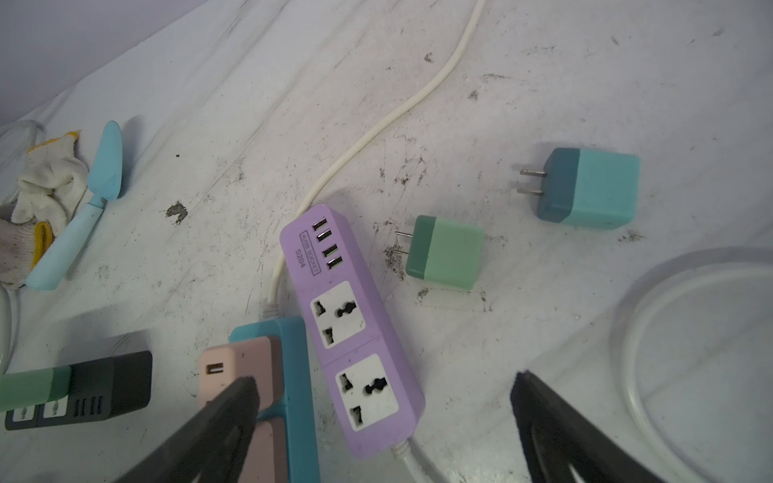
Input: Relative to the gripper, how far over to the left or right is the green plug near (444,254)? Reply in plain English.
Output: Taken left-right from the claw, the green plug near (444,254) is located 0.043 m right.
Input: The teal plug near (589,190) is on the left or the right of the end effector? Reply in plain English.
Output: From the hand's current position, the teal plug near (589,190) is to the right.
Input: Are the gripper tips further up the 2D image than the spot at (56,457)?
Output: Yes.
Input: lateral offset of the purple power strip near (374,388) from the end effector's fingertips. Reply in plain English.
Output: The lateral offset of the purple power strip near (374,388) from the gripper fingertips is 0.003 m left.
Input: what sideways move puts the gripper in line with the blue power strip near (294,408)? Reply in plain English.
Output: The TCP must translate sideways to align with the blue power strip near (294,408), by 0.059 m left.
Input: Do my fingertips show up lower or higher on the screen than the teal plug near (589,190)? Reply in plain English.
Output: The fingertips are lower in the camera image.
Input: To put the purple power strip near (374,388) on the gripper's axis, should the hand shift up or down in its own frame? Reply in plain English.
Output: For pointing at the purple power strip near (374,388), the required vertical shift in gripper coordinates is down.
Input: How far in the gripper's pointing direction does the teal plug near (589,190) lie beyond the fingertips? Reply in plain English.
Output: The approach depth from the fingertips to the teal plug near (589,190) is about 0.092 m.
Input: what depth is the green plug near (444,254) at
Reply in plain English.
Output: In camera coordinates, the green plug near (444,254) has a depth of 0.180 m.
